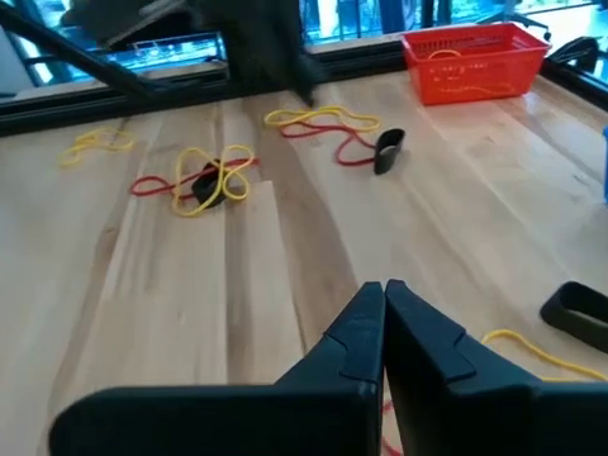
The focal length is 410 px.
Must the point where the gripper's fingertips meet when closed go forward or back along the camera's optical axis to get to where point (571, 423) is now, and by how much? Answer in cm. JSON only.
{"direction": "back", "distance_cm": 7.5}

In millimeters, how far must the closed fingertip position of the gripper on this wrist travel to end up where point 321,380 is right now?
54

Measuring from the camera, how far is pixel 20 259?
0.349 meters

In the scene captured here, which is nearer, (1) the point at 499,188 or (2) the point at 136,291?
(2) the point at 136,291

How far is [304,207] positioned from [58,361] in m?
0.198

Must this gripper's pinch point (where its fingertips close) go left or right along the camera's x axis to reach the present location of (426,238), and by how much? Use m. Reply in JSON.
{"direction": "right", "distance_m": 0.069}

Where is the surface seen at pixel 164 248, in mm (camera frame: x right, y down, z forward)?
(-108, 16, 333)

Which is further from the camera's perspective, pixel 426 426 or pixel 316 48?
pixel 316 48

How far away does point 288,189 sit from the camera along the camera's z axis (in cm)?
37.5

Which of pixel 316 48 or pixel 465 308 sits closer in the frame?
pixel 465 308

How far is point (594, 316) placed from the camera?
21.4 centimetres

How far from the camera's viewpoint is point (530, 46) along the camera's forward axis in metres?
0.459

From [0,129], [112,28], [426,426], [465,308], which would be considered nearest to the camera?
[426,426]

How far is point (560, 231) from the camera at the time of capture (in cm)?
28.2

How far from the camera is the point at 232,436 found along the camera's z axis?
0.036m

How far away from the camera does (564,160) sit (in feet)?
1.147

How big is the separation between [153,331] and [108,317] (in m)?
0.038

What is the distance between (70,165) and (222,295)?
0.960 feet

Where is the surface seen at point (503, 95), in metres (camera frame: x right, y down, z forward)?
(0.234, -0.155, 0.458)

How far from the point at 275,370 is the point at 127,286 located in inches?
5.36

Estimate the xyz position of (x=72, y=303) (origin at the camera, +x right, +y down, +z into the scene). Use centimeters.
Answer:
(-15.9, 5.2, 30.1)

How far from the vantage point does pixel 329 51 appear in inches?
25.01

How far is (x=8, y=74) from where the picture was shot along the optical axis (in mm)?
2836

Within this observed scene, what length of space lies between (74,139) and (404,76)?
1.394 ft

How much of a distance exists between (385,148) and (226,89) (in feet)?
0.870

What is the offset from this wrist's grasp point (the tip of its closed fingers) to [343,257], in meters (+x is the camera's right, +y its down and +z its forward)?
(0.007, 0.003, 0.188)

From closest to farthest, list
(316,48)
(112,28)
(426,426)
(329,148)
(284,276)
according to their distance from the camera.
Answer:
1. (426,426)
2. (112,28)
3. (284,276)
4. (329,148)
5. (316,48)
